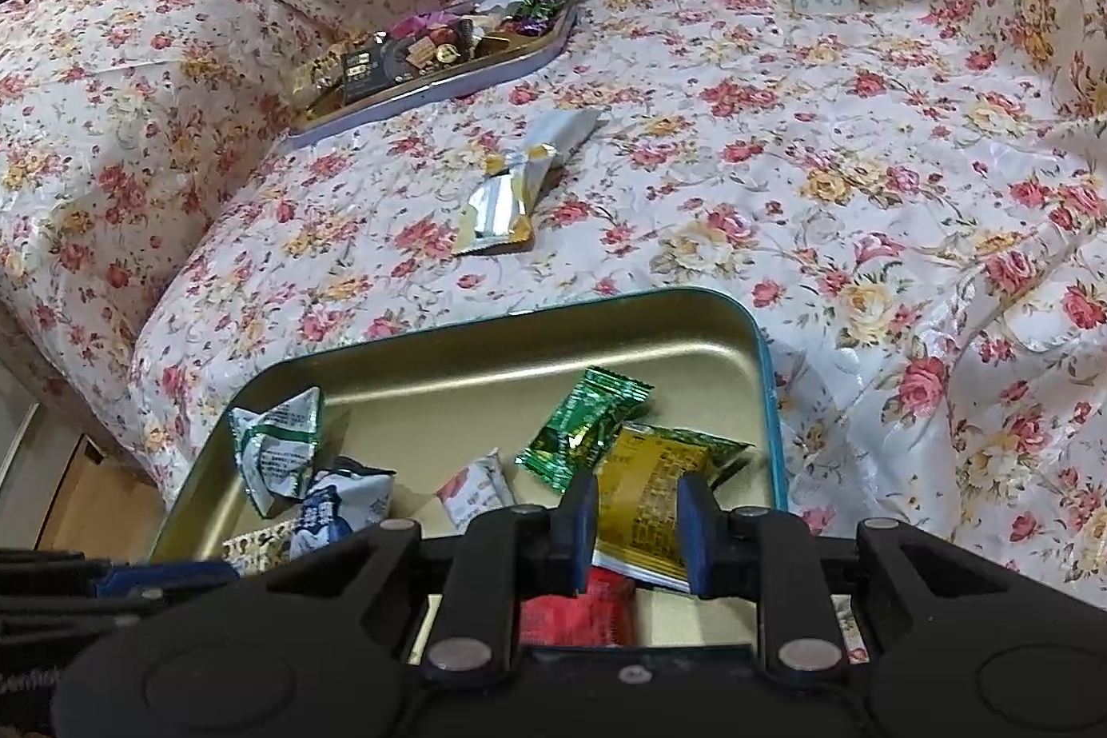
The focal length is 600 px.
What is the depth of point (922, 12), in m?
0.440
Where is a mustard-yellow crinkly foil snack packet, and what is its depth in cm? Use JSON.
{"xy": [652, 494], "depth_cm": 19.6}
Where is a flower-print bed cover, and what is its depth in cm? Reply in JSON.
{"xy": [904, 150], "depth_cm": 32.1}
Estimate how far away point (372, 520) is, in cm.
24.2
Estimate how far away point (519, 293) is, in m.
0.296
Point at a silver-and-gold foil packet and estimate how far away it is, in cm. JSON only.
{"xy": [512, 190], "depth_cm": 33.7}
